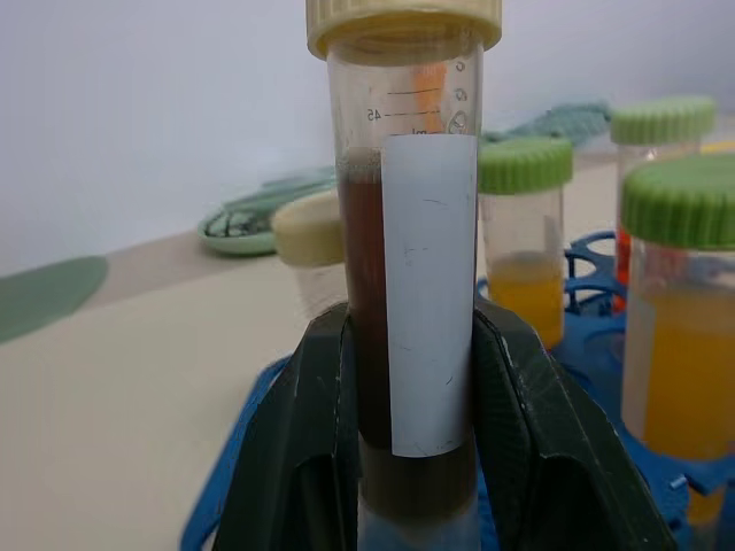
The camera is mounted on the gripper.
Please determine whether the cream-capped tube near column 310, row 235 is closer to the camera than pixel column 459, row 499. (yes/no)
no
Please determine whether pixel column 727, row 388 is closer to the camera than pixel column 512, row 315. (yes/no)
no
Please determine whether pixel column 477, row 364 is closer to the camera than pixel column 658, row 488. (yes/no)
yes
Please determine whether pixel column 463, row 270 is closer to the camera than pixel column 69, row 302. (yes/no)
yes
